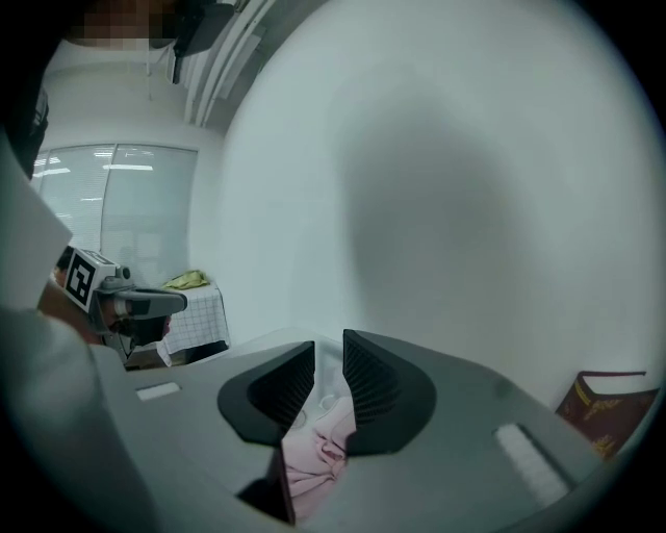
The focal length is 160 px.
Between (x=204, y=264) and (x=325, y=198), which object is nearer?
(x=325, y=198)

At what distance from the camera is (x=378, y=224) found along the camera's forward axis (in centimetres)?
23.0

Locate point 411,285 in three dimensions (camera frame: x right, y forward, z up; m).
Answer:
(0.110, 0.206, -0.028)

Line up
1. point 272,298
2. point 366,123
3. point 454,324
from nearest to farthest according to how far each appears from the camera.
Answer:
point 454,324 < point 366,123 < point 272,298

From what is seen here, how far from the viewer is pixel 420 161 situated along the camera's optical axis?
17.4cm

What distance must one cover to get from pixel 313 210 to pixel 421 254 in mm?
229

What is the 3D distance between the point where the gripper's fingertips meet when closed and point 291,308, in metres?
0.327

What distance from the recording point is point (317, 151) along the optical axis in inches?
11.86

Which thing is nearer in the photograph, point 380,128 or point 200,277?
point 380,128

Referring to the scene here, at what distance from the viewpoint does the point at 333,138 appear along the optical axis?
269mm

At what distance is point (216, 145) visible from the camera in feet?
3.602

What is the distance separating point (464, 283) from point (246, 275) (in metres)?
0.702

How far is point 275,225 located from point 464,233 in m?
0.439

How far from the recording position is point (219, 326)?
123.1 cm

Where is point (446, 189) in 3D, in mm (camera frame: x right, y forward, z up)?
(141, 159, 94)

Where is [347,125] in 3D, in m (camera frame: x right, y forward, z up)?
(0.027, 0.245, 0.272)

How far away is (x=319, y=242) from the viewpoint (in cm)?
31.6

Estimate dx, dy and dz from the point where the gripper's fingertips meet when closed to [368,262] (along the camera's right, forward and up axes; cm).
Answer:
(6.4, 14.1, 5.8)

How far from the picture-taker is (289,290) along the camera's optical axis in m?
0.411

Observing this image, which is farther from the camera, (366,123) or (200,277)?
(200,277)

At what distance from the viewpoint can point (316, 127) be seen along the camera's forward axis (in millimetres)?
299

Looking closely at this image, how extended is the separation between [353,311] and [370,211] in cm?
17.5

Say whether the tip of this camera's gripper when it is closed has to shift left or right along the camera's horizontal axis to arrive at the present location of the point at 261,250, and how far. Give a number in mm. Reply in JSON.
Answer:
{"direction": "left", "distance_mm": 236}

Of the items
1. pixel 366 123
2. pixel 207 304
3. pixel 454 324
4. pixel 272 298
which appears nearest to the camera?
pixel 454 324

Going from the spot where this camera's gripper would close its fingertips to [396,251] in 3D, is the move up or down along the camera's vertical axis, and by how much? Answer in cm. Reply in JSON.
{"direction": "up", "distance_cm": 7.4}

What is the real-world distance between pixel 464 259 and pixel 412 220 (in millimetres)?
84

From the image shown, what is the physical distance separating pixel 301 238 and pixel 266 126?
50.6 cm
